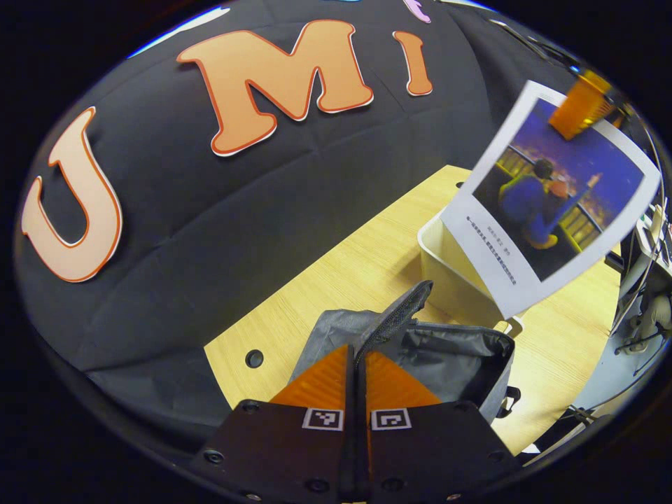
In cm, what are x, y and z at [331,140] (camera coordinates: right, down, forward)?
(-1.3, -27.1, 42.5)

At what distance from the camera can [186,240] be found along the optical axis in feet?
1.131

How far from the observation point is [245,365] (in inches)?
17.84

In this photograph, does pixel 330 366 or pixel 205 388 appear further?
pixel 205 388

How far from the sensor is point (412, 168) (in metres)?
0.669

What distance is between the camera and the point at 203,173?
30.1 centimetres

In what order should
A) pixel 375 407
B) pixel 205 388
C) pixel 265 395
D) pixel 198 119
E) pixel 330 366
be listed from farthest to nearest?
pixel 205 388 → pixel 265 395 → pixel 198 119 → pixel 330 366 → pixel 375 407

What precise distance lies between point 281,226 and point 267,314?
10.45 inches

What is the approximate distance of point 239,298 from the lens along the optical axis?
0.512 m

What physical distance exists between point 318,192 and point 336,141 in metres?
0.140

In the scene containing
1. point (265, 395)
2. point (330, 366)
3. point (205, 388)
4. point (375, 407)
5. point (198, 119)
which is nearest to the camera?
point (375, 407)

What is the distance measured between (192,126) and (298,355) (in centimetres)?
54.0

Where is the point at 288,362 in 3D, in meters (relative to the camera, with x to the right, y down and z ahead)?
(-0.111, 0.278, 0.436)

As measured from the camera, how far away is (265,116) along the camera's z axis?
12.02 inches

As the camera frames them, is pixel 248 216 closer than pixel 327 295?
Yes

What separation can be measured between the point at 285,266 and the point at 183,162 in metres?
0.374

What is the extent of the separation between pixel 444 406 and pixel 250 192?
1.399ft

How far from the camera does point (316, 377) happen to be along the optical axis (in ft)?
0.308

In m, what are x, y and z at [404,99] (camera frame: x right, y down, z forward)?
(0.181, -0.484, 0.463)

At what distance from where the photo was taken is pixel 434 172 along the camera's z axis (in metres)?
0.778

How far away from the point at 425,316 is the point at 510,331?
0.645ft

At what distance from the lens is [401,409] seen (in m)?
0.060
